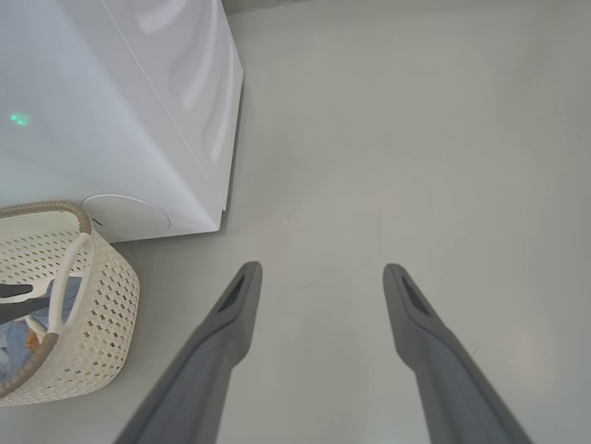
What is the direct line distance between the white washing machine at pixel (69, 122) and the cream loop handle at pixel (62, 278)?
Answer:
142 mm
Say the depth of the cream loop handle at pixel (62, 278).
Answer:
287 mm
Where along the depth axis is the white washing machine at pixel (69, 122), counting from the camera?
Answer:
279 mm
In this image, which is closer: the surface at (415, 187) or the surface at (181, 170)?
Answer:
The surface at (181, 170)
